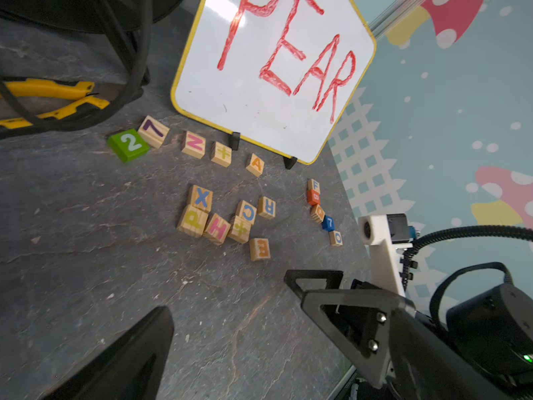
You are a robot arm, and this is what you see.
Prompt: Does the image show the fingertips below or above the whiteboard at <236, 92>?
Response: Below.

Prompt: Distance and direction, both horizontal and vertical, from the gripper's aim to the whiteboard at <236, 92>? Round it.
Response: Left by 7 cm / up by 6 cm.

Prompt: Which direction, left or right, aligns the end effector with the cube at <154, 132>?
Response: Left.

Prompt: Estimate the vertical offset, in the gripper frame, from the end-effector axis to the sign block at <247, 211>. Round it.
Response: Down by 9 cm.

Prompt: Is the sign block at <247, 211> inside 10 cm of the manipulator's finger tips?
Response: No.

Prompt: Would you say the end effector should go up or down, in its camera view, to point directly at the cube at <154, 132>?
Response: Up.

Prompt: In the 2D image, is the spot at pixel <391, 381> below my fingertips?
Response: Yes.

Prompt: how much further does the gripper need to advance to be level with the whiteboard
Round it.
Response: 32 cm.

